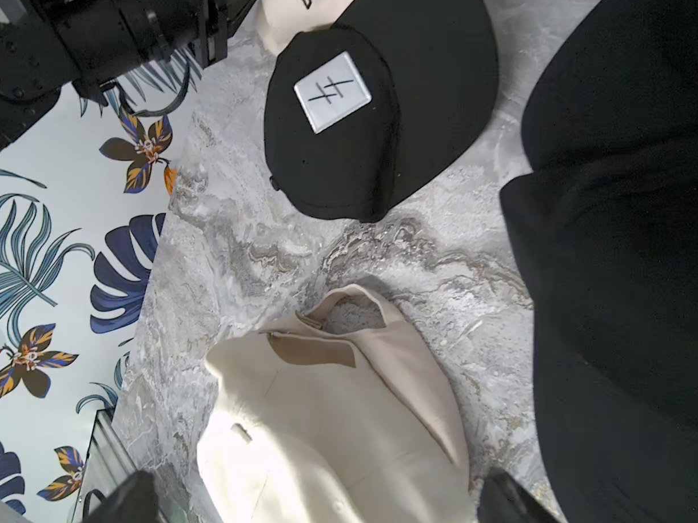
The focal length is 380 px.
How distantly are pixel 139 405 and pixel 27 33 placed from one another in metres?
0.44

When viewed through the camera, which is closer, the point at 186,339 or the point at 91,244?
the point at 186,339

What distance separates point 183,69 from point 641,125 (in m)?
0.63

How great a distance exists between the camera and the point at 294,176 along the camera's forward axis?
0.34 m

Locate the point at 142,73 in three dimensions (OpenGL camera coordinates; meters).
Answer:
(-0.320, 0.270, -0.577)

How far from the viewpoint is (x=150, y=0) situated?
0.33 meters

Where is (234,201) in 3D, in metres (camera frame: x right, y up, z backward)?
(-0.146, 0.070, -0.473)

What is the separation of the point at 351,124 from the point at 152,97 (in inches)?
17.64

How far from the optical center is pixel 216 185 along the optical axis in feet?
1.66

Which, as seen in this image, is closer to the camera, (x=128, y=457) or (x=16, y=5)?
(x=16, y=5)

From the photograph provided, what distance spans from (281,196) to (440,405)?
0.864ft

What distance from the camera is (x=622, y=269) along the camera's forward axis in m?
0.18

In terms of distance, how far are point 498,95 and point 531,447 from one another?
8.86 inches

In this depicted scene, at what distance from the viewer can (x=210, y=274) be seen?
1.568 ft

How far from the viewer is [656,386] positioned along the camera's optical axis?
0.20m

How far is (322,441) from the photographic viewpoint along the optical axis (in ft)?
0.71

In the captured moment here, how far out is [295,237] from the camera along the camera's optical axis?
39.5 cm

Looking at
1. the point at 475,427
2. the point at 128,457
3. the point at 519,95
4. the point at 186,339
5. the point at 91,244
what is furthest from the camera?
the point at 91,244

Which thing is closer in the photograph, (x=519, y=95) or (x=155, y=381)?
(x=519, y=95)

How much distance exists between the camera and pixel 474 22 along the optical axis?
288mm

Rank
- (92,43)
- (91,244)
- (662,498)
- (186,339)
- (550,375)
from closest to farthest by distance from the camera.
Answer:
1. (662,498)
2. (550,375)
3. (92,43)
4. (186,339)
5. (91,244)

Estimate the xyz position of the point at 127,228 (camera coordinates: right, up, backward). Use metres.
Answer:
(-0.363, 0.050, -0.600)

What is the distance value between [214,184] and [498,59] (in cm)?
36.5
